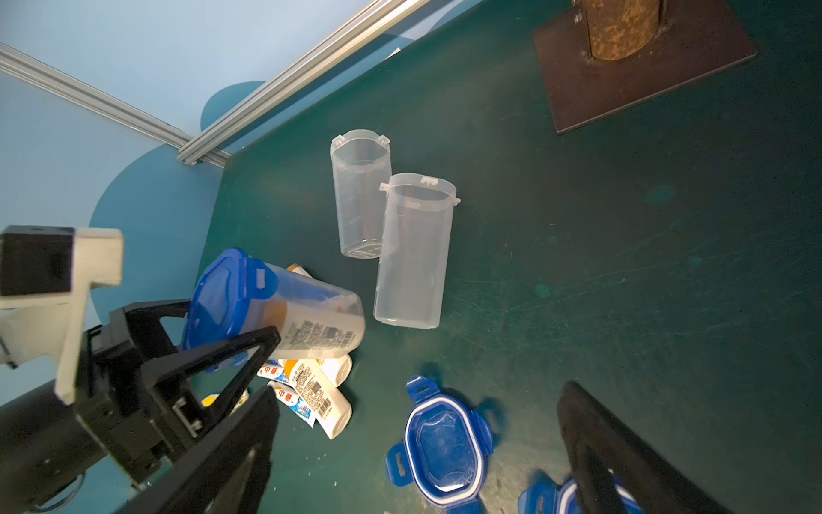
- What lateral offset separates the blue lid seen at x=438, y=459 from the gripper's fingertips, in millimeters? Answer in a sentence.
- For the fingers to line up with the blue lid seen at x=438, y=459, the hand should shift 24 mm to the right.
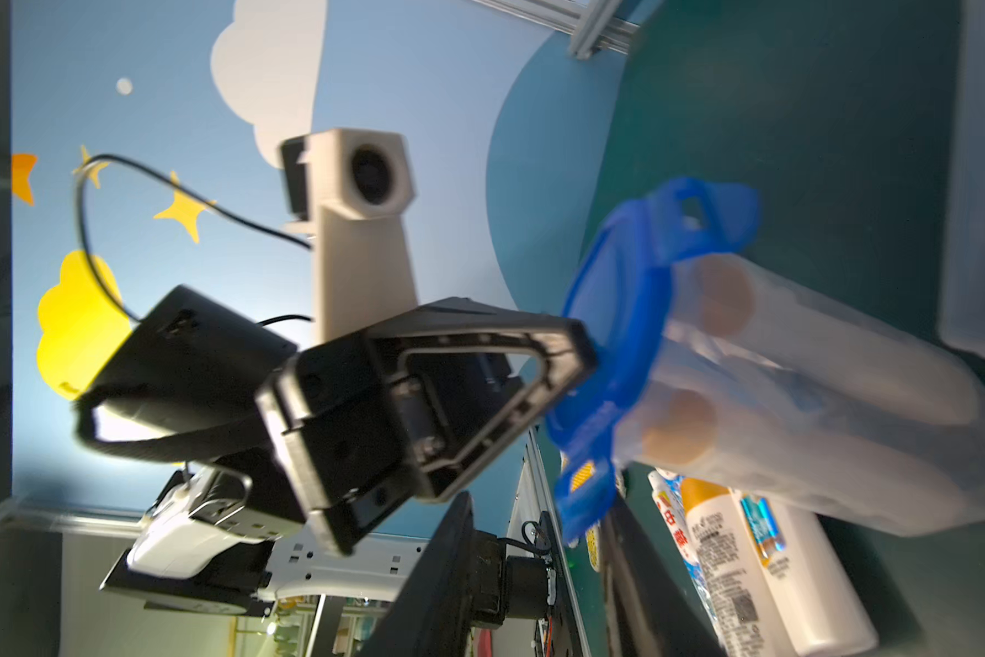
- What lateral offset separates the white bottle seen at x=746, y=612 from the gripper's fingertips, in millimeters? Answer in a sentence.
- For the fingers to line up with the white bottle seen at x=746, y=612, the hand should shift 107 mm to the right.
